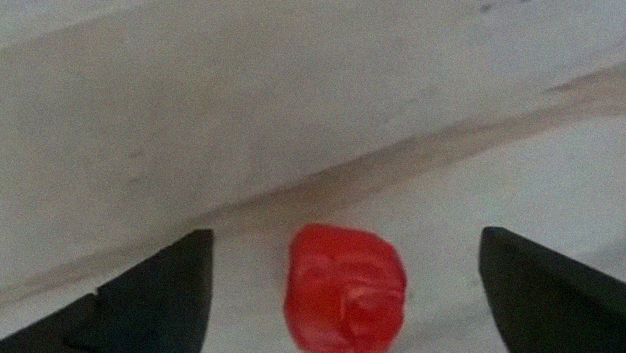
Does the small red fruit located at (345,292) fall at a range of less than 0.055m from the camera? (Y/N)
N
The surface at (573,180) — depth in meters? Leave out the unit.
0.131
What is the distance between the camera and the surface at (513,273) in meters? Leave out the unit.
0.094
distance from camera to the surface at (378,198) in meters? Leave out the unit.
0.122
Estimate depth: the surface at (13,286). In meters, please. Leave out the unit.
0.111
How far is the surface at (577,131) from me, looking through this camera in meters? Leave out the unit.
0.127
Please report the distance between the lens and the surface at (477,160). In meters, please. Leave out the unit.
0.124
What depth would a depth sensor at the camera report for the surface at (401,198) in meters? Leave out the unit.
0.123
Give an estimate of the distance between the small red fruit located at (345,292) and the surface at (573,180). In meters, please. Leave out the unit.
0.074
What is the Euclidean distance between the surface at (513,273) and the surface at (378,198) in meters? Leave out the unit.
0.038
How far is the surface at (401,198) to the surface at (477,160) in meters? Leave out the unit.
0.021
